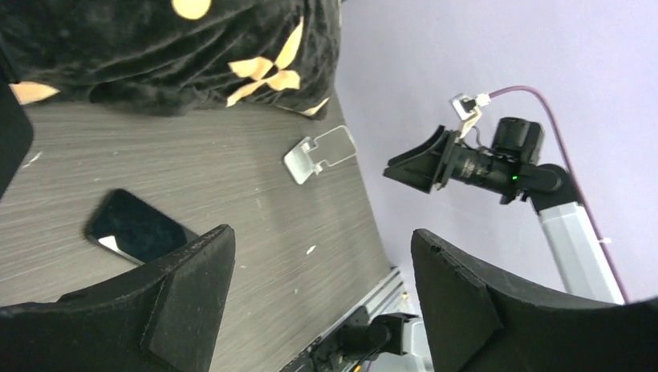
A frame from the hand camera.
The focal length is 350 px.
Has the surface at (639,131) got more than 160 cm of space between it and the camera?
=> no
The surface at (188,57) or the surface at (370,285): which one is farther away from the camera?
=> surface at (370,285)
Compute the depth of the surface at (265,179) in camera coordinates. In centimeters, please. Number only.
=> 63.0
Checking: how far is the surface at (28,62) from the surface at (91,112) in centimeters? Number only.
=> 12.7
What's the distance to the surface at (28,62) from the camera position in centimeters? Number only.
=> 29.7
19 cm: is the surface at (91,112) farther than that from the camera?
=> yes
